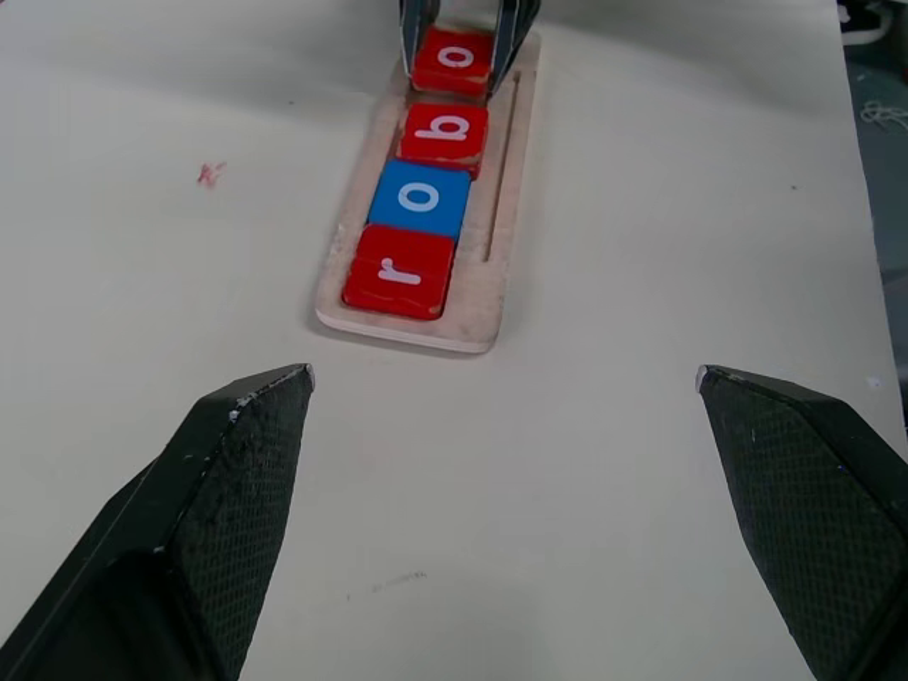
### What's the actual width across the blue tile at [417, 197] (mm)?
30 millimeters.

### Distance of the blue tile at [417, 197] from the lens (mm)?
192 millimeters.

